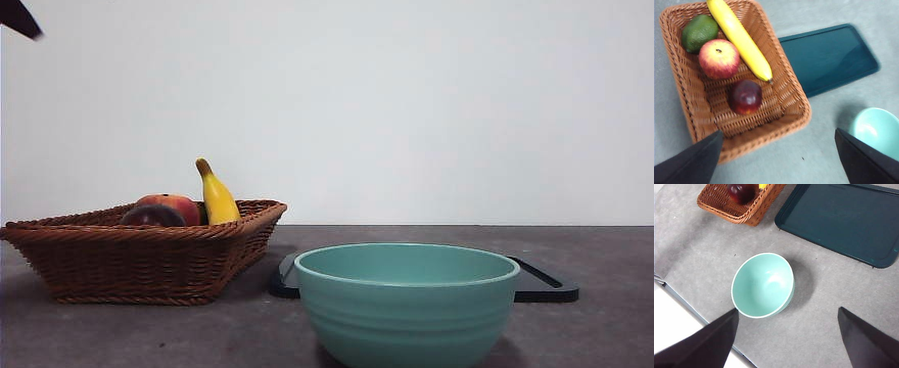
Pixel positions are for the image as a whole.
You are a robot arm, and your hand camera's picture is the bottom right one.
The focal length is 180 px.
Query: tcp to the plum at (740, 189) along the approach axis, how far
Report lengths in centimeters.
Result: 37.6 centimeters.
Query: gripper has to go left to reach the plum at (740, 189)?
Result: Yes.
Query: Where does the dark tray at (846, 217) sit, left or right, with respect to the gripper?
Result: Right.
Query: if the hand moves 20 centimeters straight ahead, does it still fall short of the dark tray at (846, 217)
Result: Yes.
